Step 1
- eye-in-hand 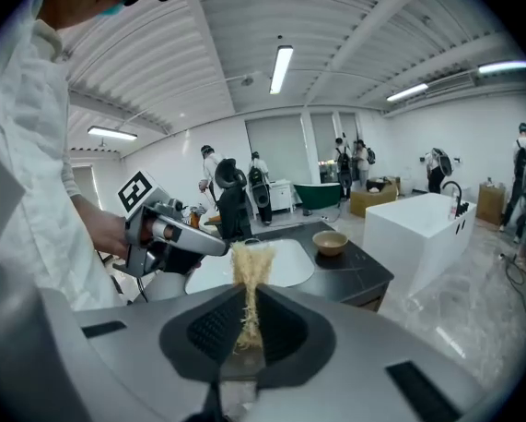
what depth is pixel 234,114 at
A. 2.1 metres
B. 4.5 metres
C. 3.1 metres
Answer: C
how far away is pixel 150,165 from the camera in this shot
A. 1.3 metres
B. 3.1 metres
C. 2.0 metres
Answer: B
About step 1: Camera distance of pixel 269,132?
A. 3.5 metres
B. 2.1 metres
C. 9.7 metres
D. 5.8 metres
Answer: A
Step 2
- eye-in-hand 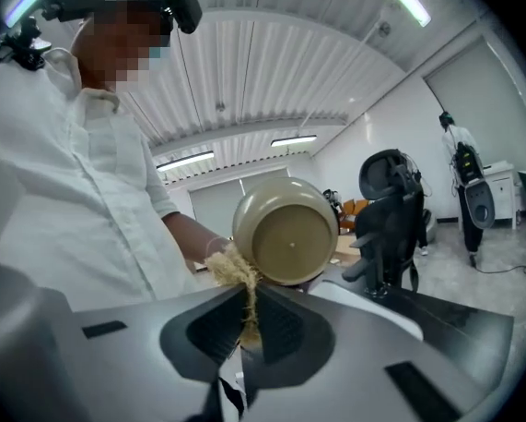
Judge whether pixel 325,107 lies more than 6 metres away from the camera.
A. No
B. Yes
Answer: A
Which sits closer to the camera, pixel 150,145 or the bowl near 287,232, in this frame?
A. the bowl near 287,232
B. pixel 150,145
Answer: A
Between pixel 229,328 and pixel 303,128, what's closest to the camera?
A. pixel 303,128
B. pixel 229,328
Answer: B
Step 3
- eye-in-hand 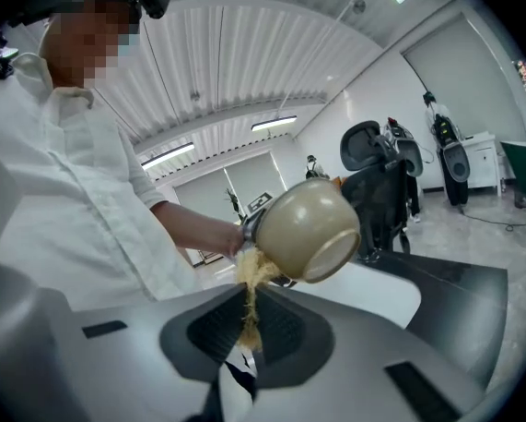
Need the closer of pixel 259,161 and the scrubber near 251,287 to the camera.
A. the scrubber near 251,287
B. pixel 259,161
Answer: A
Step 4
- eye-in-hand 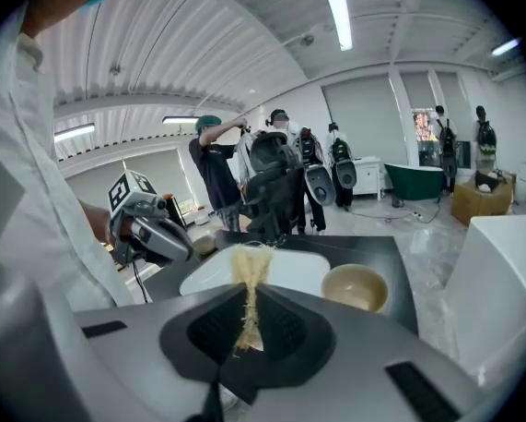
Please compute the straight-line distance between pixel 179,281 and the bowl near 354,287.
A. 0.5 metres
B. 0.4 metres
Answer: A
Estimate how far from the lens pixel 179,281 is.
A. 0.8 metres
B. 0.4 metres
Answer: B
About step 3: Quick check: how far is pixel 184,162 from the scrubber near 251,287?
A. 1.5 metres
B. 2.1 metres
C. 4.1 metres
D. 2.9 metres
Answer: C
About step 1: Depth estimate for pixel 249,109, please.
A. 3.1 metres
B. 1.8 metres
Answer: A
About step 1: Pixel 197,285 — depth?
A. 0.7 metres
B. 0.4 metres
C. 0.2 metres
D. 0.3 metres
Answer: B
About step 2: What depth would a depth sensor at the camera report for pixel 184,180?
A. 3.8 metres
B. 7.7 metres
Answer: A
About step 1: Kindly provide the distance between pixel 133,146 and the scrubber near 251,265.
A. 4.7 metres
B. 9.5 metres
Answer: A
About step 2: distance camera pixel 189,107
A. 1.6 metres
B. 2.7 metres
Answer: A
